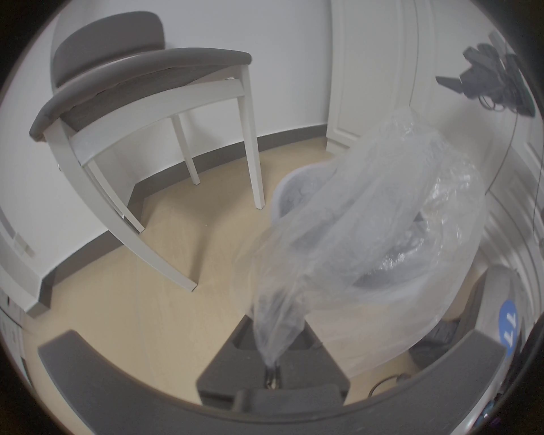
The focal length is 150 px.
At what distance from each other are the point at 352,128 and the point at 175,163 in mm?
891

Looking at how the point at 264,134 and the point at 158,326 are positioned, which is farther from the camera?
the point at 264,134

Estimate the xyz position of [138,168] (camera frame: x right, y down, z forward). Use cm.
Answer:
(-62.9, -23.5, 52.9)

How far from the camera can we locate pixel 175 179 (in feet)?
2.184

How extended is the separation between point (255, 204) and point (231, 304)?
1.057 ft

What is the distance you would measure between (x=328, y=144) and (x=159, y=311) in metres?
1.065

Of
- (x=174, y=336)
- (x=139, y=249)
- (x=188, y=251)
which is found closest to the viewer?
(x=139, y=249)

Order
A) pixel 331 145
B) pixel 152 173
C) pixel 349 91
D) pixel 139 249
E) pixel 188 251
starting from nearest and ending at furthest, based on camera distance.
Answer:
pixel 139 249 < pixel 188 251 < pixel 349 91 < pixel 152 173 < pixel 331 145

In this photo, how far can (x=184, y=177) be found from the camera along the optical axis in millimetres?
688

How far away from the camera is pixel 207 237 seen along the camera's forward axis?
1.459ft

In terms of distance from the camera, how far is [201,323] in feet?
0.909

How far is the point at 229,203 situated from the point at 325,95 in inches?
38.23

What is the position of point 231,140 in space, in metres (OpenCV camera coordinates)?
(-0.210, -0.412, 0.712)

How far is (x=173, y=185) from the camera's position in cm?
66.8

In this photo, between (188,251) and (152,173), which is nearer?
(188,251)

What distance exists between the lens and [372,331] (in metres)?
0.239

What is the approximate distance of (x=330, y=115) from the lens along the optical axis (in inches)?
25.87

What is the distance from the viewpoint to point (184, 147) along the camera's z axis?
0.517 m

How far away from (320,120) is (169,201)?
1.082 metres

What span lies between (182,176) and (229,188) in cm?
30.5

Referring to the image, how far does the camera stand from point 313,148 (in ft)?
2.799

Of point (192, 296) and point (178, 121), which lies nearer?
point (192, 296)

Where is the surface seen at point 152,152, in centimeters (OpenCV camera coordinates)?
(-55.3, -30.3, 52.9)
